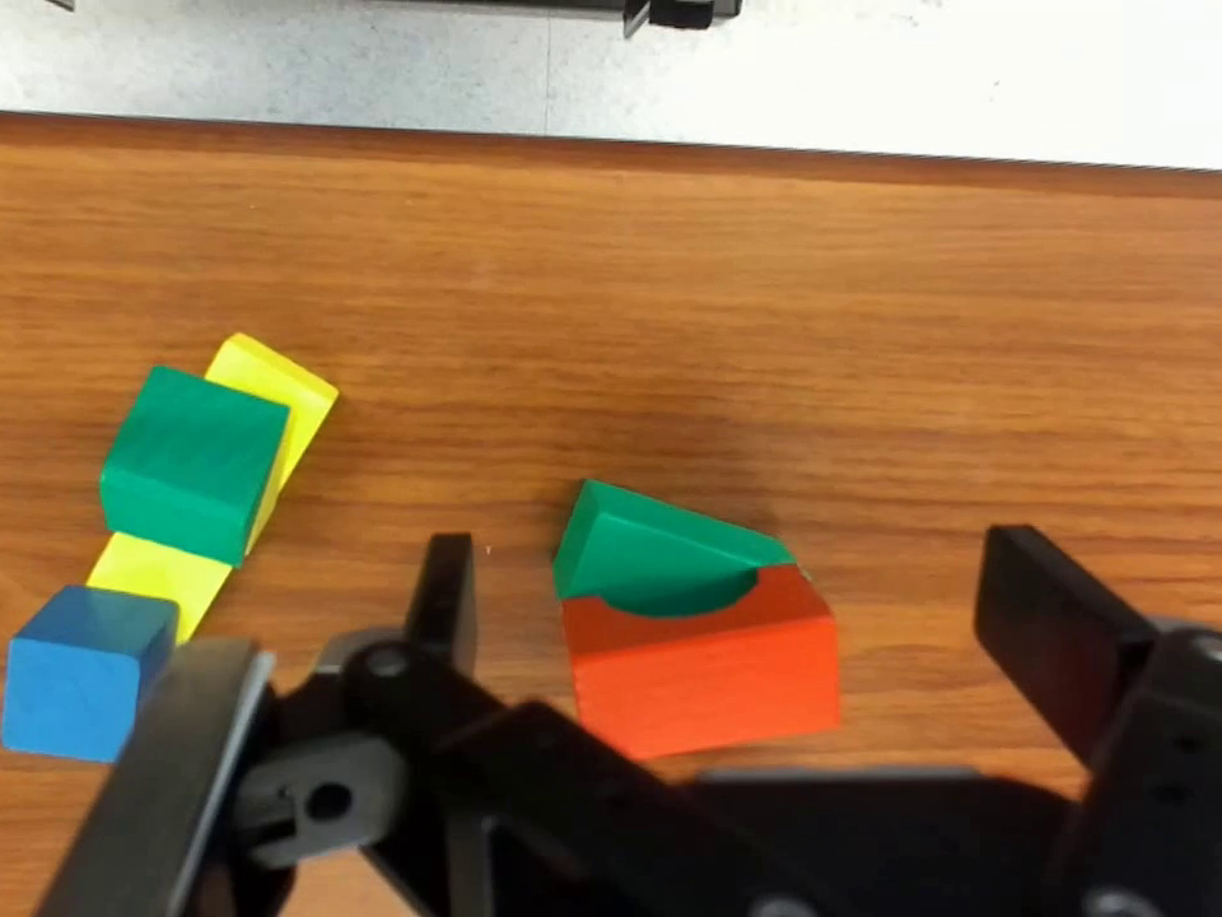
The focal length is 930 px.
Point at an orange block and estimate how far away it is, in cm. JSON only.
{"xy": [710, 679], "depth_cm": 21.2}
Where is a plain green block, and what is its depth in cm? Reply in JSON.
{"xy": [201, 431], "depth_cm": 19.1}
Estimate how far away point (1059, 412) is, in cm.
26.1
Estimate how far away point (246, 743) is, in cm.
9.9
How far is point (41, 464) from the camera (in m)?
0.24
